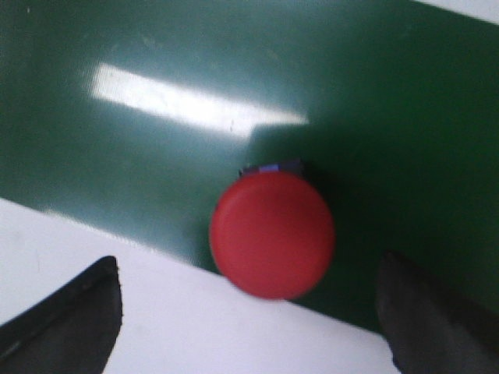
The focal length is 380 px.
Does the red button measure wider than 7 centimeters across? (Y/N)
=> N.
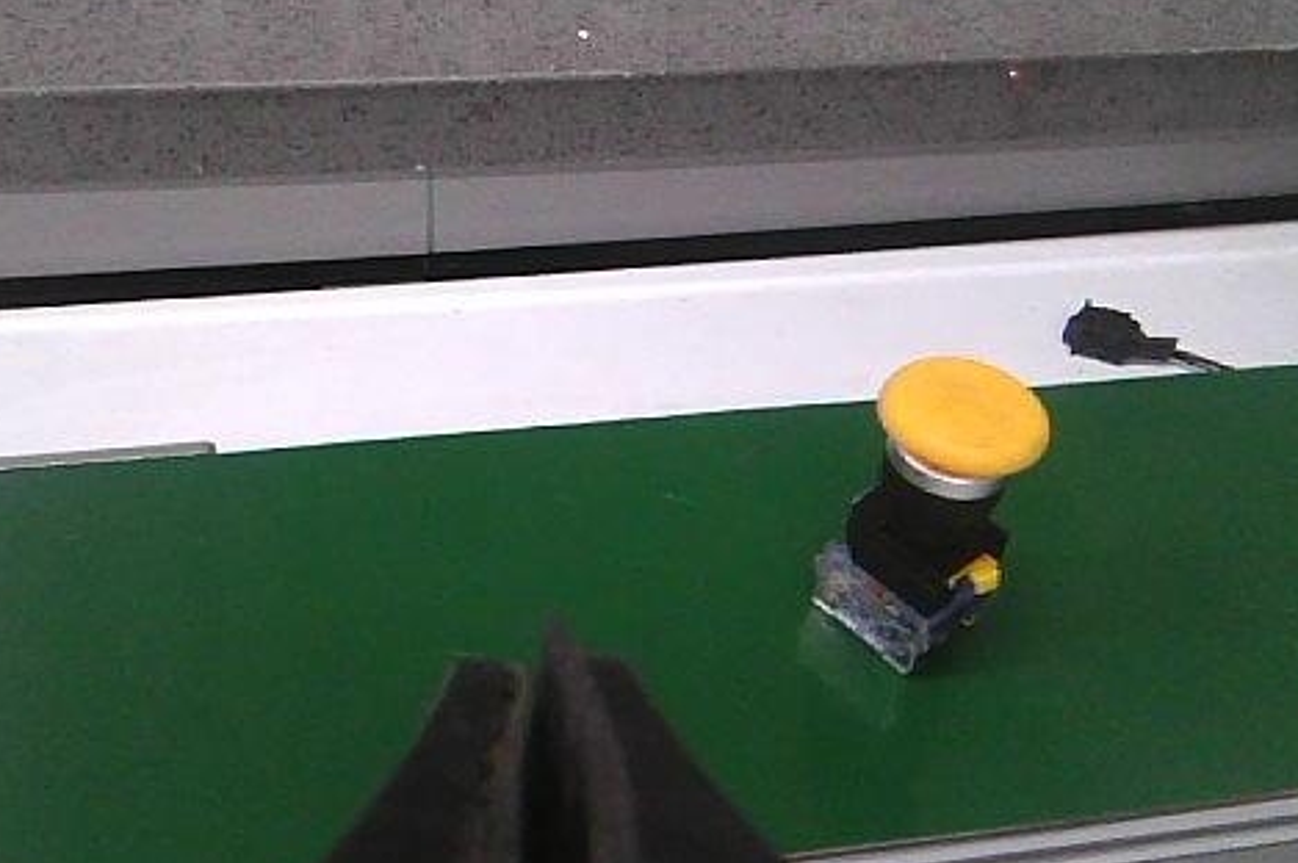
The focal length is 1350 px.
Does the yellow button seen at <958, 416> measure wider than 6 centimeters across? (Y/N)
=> N.
